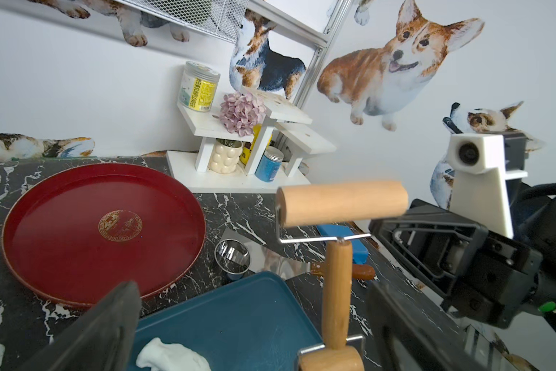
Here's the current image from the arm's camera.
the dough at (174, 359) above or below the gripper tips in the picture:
below
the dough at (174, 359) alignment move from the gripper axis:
left by 9.7 centimetres and down by 25.2 centimetres
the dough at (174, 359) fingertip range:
28.7 centimetres
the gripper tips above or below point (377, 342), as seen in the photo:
above
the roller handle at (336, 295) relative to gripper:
right by 6.8 centimetres, down by 9.9 centimetres and forward by 6.9 centimetres
